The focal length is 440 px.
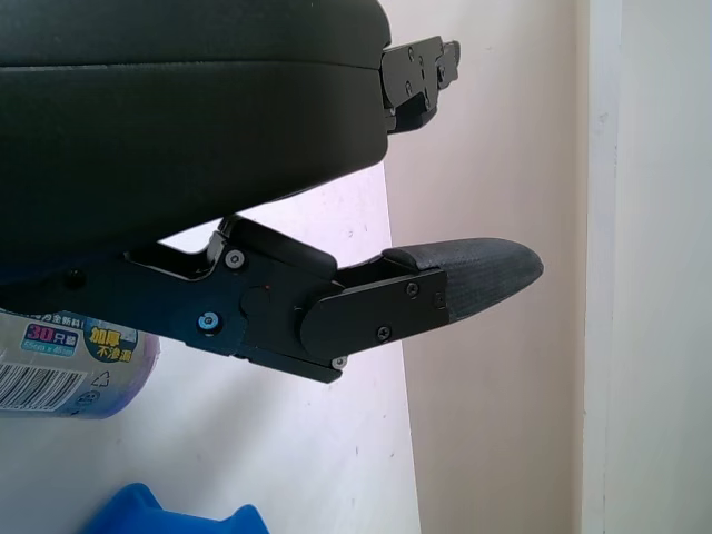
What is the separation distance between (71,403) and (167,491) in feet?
0.408

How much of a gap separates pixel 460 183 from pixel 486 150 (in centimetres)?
5.2

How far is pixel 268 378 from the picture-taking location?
1.114 feet

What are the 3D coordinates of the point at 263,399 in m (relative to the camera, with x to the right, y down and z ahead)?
(-0.070, 0.105, 0.333)

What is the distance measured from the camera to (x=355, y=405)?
20.19 inches

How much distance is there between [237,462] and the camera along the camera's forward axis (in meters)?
0.301

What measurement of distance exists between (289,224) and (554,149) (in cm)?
36.4

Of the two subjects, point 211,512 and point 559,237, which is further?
point 559,237

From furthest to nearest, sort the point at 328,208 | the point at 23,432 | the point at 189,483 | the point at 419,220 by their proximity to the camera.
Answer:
the point at 419,220 → the point at 328,208 → the point at 189,483 → the point at 23,432

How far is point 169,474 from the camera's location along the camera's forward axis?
24.3 cm

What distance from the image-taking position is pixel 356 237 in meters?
0.506

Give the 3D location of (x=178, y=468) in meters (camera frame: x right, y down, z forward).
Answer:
(-0.102, 0.119, 0.249)

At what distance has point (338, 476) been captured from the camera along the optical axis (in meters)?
0.466

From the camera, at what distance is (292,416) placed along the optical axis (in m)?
0.373

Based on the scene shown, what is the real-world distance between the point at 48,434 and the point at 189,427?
3.45 inches

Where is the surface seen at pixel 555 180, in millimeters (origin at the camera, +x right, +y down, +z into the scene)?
(253, -104, 548)

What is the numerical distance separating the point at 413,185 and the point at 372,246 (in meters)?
0.110

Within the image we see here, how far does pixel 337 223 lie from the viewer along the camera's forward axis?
1.489 ft

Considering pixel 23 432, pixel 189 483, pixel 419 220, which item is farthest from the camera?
pixel 419 220

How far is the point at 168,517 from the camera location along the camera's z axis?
7.82 inches

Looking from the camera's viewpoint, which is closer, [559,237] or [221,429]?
[221,429]

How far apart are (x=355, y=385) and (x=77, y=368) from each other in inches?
15.74

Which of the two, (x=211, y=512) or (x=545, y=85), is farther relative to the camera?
(x=545, y=85)
